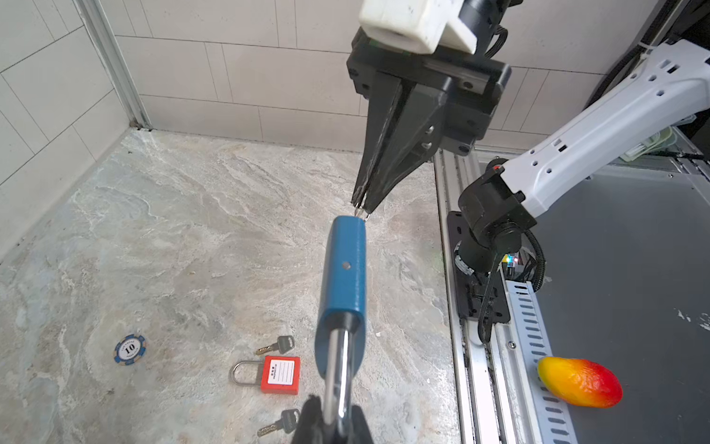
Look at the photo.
Measured in 3D, the distance from the point at column 178, row 0 to the point at column 333, row 46 is 306 mm.
The distance between the lens and the point at column 81, row 301 is 436 mm.
Seen from the camera, of the point at column 451, row 242 and the point at column 290, row 420 the further one is the point at column 451, row 242.
The range offset of the point at column 178, row 0 beyond the point at column 694, row 49 is 240 mm.
